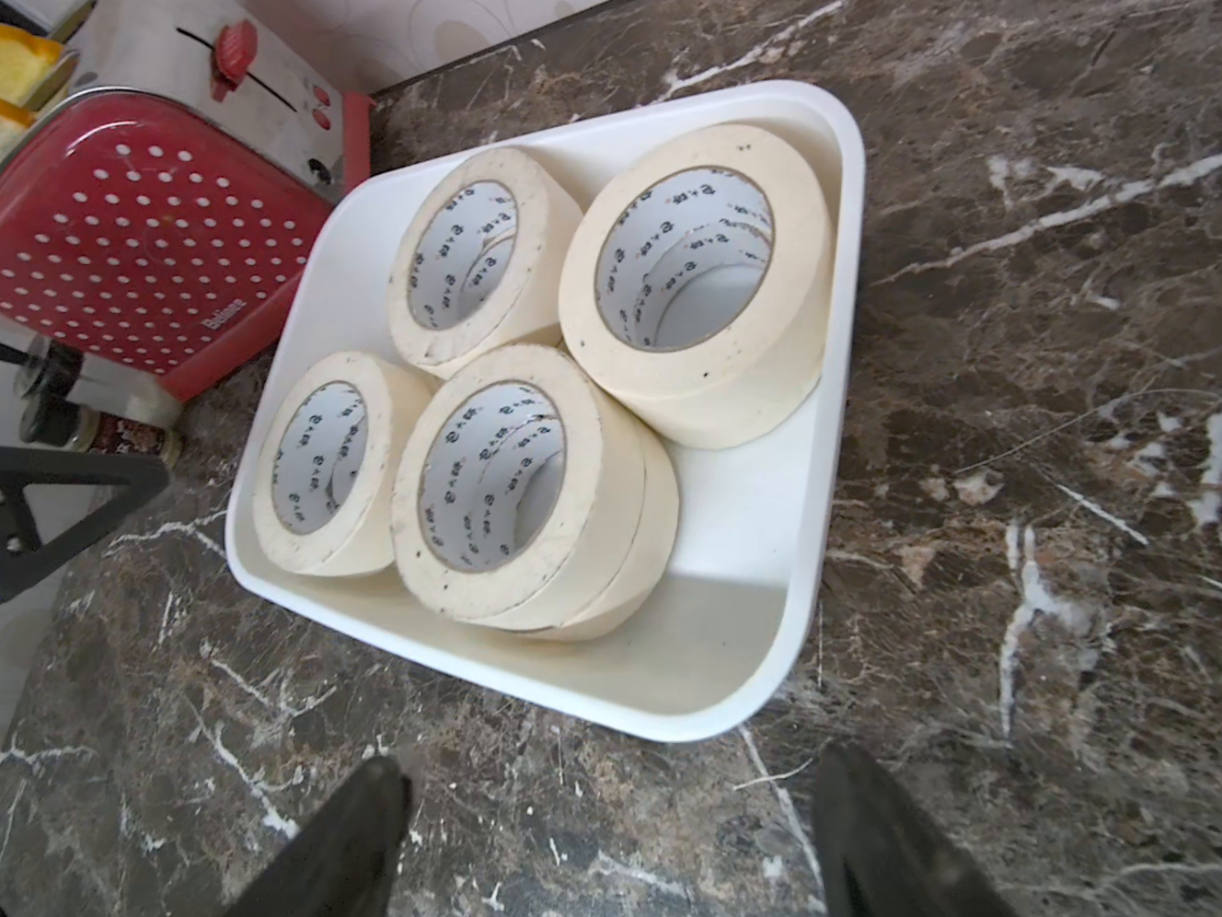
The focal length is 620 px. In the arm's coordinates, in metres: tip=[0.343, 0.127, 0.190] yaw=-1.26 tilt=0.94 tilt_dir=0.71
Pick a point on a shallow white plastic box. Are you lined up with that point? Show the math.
Shallow white plastic box: pixel (761, 481)
Going straight down, the gripper lands at: (836, 729)
Offset right in the picture ≈ -0.021 m
Offset up in the picture ≈ 0.097 m
Picture right, in the arm's axes = (cos(yaw), sin(yaw)) = (cos(-1.26), sin(-1.26)) = (0.306, -0.952)
Picture up, in the arm's axes = (-sin(yaw), cos(yaw)) = (0.952, 0.306)
Move = offset right × picture right + offset up × picture up = -0.021 × (0.306, -0.952) + 0.097 × (0.952, 0.306) = (0.086, 0.050) m
Goal = tip + move = (0.343, 0.127) + (0.086, 0.050) = (0.429, 0.177) m
Distance to move = √(0.086² + 0.050²) = 0.099 m
Lined up (within 0.02 m)? 0.099 ≥ 0.02, so no
